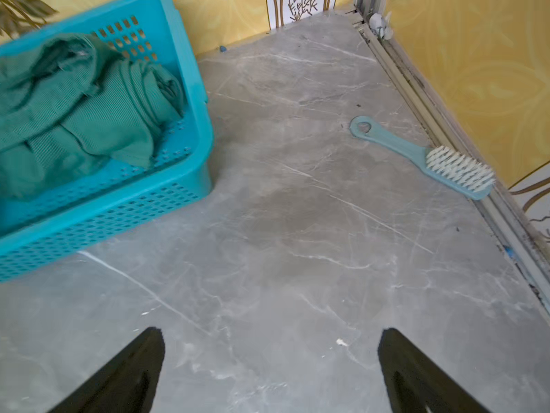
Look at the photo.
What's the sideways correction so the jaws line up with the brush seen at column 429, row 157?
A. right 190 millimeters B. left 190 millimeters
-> A
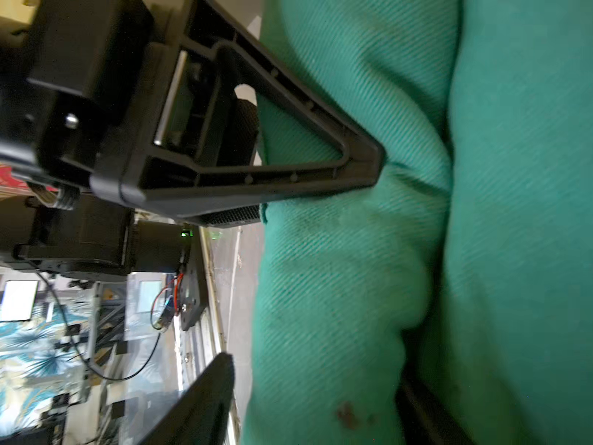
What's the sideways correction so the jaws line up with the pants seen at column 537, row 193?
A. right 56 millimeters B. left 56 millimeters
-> A
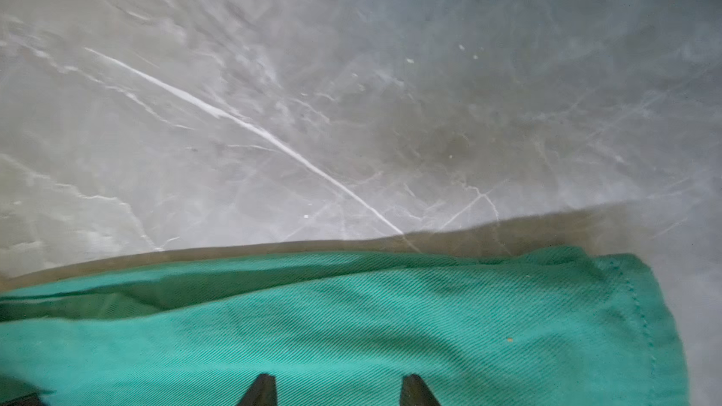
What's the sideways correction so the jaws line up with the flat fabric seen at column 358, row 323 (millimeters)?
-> right 17 millimeters
